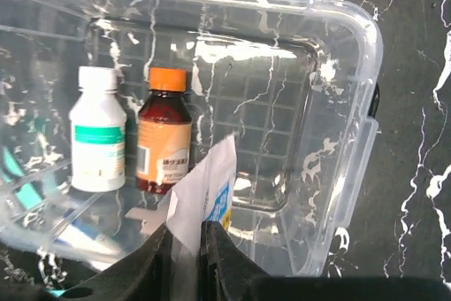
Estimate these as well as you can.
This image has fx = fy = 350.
In this picture, how far from the camera is the green label at pixel (85, 135)?
1: 27.5 cm
2: 40.2 cm
1
How wide should I open the fingers to get around the orange cap?
1.6 cm
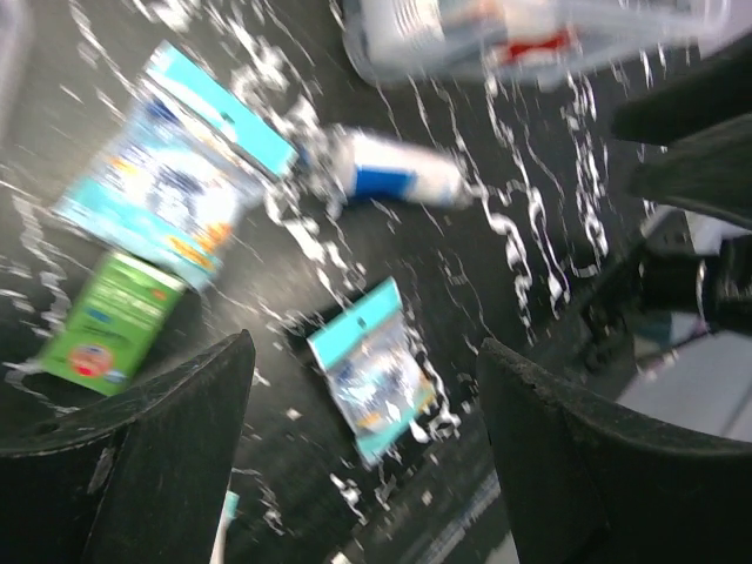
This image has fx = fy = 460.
In this picture, how far from the camera is the green label?
1: 3.0 cm
2: 20.5 cm
3: 10.8 cm
4: 5.7 cm
2
How wide should I open the fingers to get around the green label?
1: 1.7 cm
2: 7.8 cm
3: 3.6 cm
4: 0.8 cm
3
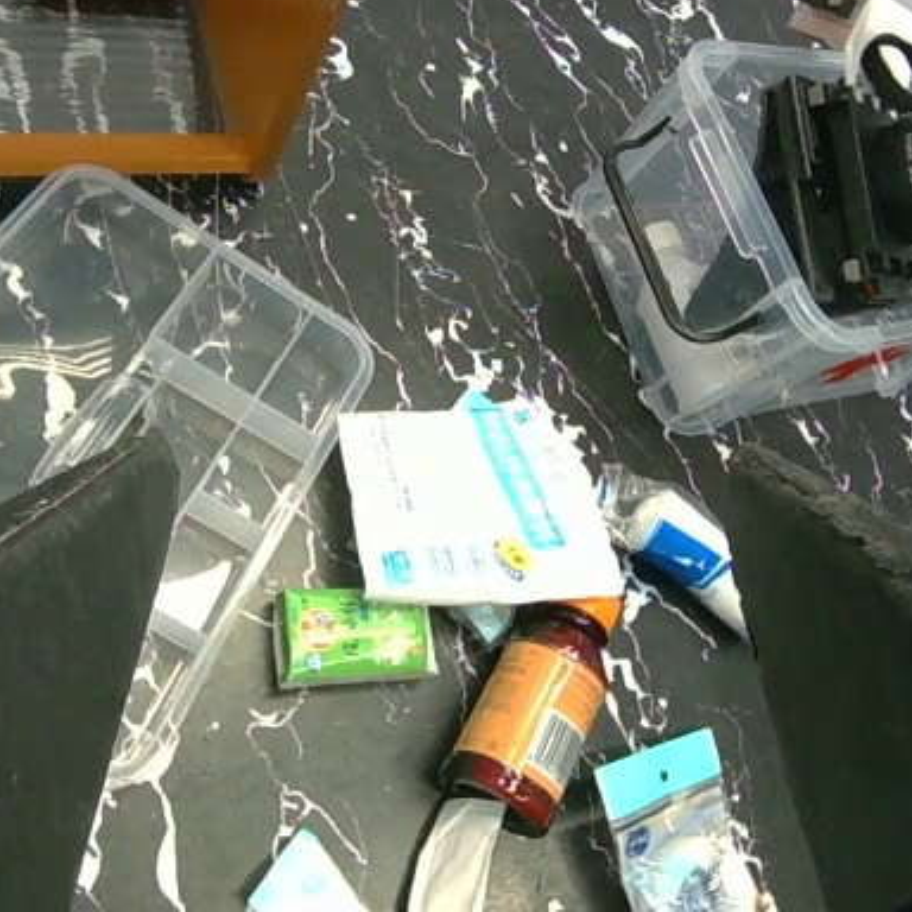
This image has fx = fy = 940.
In this picture, how far from the camera is the green box?
1: 71.0 cm
2: 144.3 cm
3: 34.9 cm
3
How wide should I open the fingers to get around the green box?
1: 10.7 cm
2: 6.0 cm
3: 19.4 cm
4: 3.3 cm
4
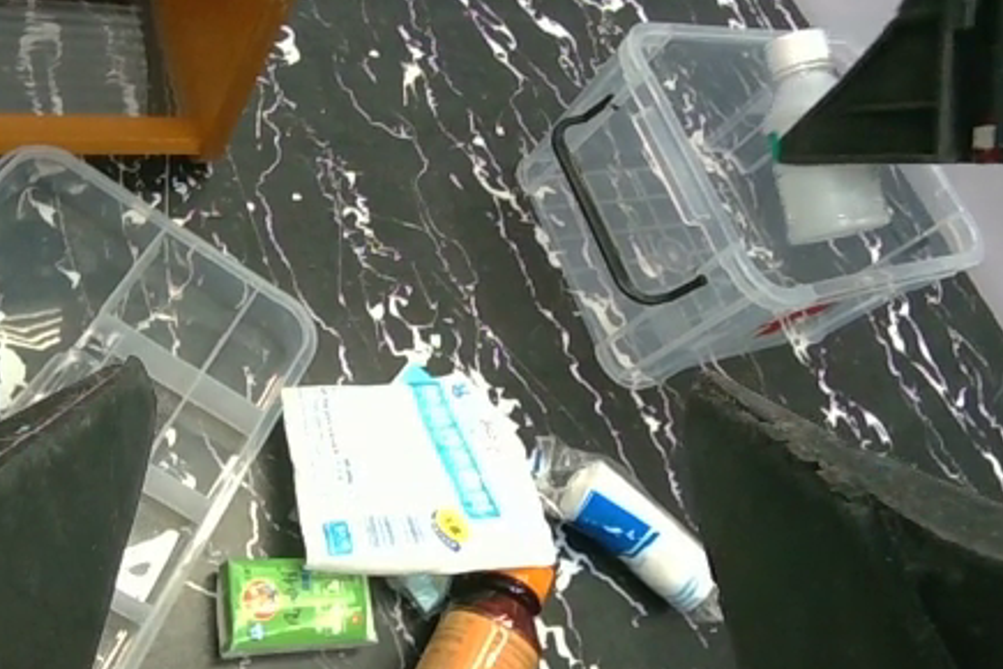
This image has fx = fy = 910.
In this picture, how far from the camera is the green box at pixel (284, 607)?
1: 22.0 cm
2: 34.8 cm
2
